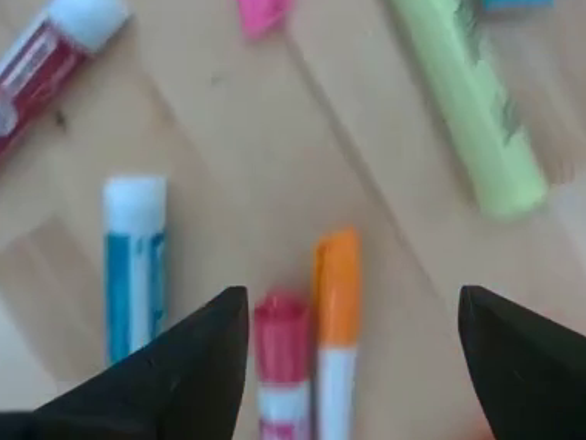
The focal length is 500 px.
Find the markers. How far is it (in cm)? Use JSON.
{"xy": [335, 321], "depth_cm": 15.3}
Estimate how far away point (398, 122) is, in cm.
15.1
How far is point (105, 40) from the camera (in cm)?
14.9
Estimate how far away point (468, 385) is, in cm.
16.4
